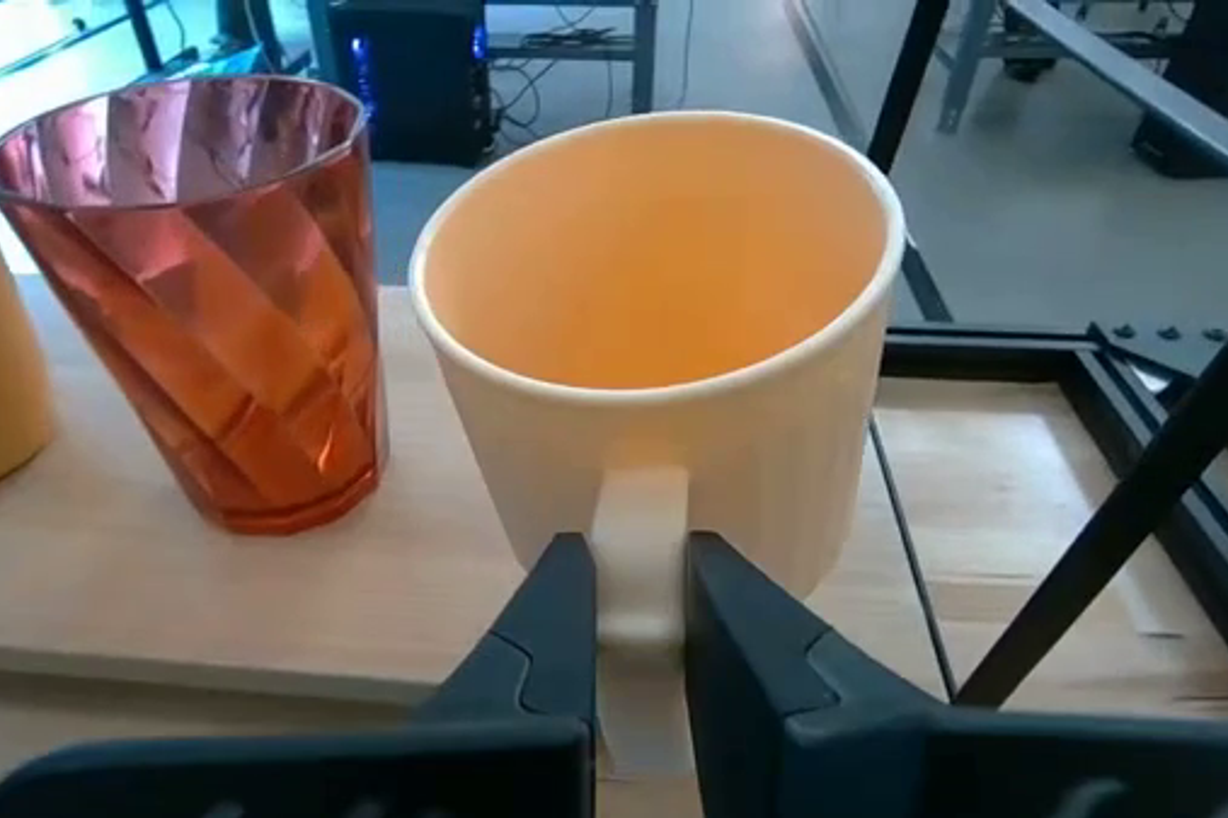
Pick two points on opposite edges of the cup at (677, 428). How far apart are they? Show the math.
Real span: about 6.9 cm
Edges: (495, 502), (880, 347)
Apparent span = sqrt((880 - 495)^2 + (502 - 347)^2) = 415 px
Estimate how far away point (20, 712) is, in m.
0.253
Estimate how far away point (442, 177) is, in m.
2.665
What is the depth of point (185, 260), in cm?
17.5
